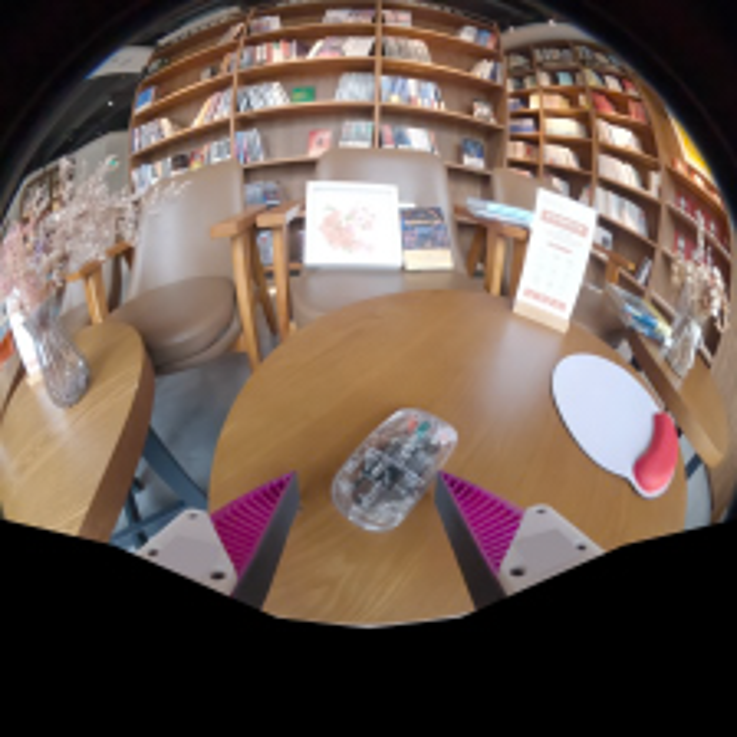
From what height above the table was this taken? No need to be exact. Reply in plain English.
It's 204 mm up.
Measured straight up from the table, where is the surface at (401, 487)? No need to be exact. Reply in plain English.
Its height is 18 mm.
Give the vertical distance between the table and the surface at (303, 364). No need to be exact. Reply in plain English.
Its height is 0 mm.
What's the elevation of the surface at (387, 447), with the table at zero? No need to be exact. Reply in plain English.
It's 22 mm up.
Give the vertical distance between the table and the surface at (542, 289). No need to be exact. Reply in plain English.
It's 54 mm up.
